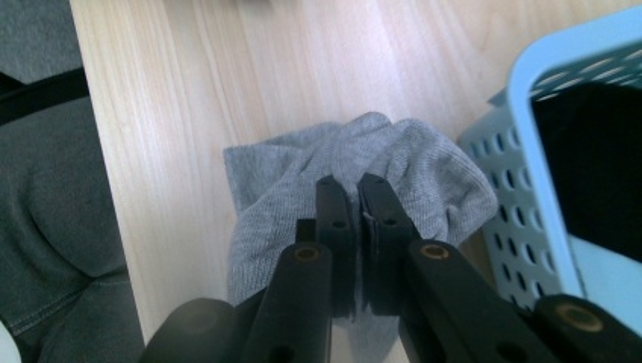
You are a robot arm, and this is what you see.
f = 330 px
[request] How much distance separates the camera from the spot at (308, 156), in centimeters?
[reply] 14.7 cm.
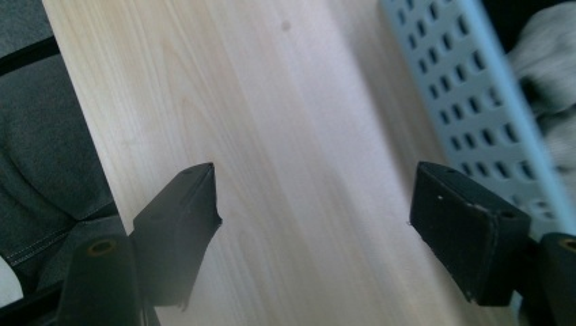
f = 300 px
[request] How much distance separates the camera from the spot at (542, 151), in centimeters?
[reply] 9.5 cm.
